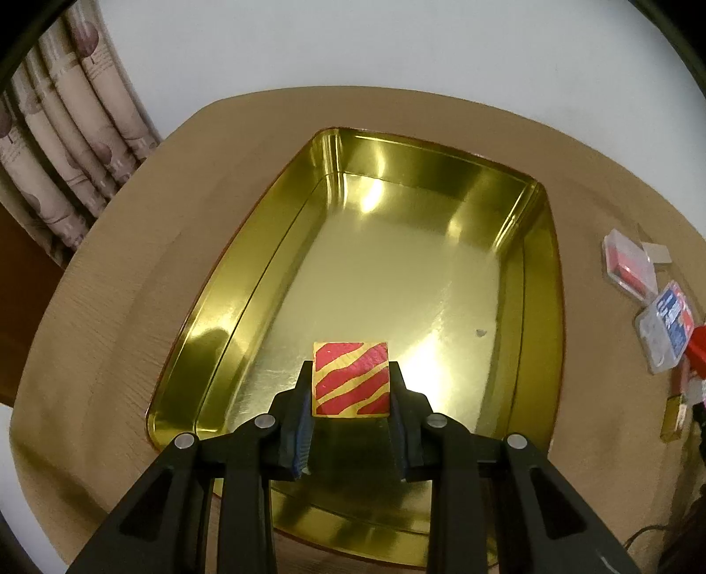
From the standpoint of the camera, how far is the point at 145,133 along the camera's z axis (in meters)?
0.495

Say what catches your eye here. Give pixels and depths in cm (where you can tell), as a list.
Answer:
- gold tin tray (536, 282)
- brown tablecloth (132, 273): 20.4 cm
- red-and-gold striped cube (351, 378): 10.7 cm

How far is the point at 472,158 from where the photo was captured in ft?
0.548

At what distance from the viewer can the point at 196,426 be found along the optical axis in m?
0.124

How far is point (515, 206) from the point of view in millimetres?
177

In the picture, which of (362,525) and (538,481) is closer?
(538,481)

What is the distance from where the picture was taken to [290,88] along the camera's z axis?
37.2 centimetres

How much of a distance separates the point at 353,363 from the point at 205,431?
0.100 m

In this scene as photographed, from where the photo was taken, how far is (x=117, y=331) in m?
0.176

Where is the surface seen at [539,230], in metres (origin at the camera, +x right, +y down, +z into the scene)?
(0.127, -0.046, 0.148)

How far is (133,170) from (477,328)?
2.892 ft

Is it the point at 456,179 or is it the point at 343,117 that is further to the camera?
the point at 343,117

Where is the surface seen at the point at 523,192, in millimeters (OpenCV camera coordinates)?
(131, -80, 164)

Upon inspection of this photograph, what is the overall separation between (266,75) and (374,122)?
0.999 ft

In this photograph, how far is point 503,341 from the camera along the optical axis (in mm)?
149

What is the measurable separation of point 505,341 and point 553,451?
0.082 metres

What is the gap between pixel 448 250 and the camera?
0.182 metres

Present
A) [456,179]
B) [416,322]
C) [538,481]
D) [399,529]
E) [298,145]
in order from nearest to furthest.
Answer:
[538,481] → [399,529] → [416,322] → [456,179] → [298,145]
